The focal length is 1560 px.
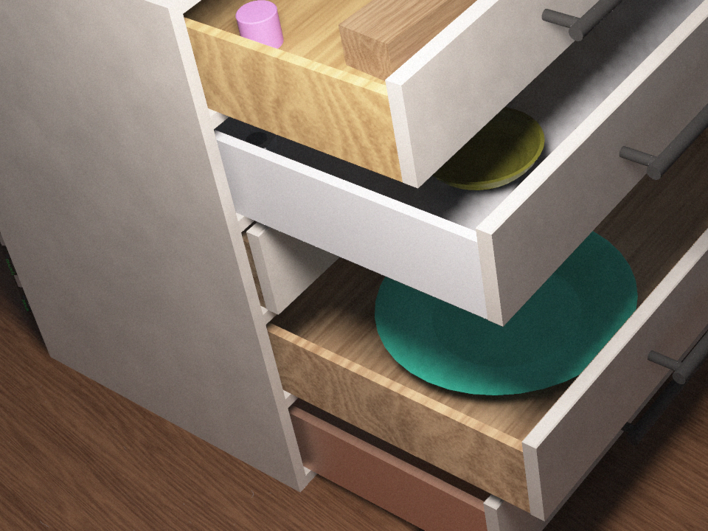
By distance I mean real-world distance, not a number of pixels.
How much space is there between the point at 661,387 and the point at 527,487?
0.28 meters

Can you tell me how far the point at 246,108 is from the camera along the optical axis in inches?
40.86

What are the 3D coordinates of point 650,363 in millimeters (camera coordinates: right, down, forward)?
(222, 73, 1167)

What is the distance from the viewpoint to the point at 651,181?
4.492ft

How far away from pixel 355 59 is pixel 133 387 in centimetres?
46.1

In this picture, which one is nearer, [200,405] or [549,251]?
[549,251]

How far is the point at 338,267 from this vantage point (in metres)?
1.35

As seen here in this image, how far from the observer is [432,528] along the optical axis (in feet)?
4.05

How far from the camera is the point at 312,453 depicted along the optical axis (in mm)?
1289

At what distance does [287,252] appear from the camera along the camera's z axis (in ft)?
3.81

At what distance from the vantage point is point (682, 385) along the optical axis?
1.26 metres

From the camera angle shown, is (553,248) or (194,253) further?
(194,253)

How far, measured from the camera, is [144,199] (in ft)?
3.83

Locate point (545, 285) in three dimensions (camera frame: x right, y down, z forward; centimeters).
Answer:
(15.8, 1.6, 128.6)

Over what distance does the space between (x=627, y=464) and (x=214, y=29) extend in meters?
0.52

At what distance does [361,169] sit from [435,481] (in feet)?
0.81

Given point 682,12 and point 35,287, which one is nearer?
point 682,12

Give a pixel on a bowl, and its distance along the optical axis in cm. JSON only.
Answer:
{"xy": [495, 153], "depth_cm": 112.3}
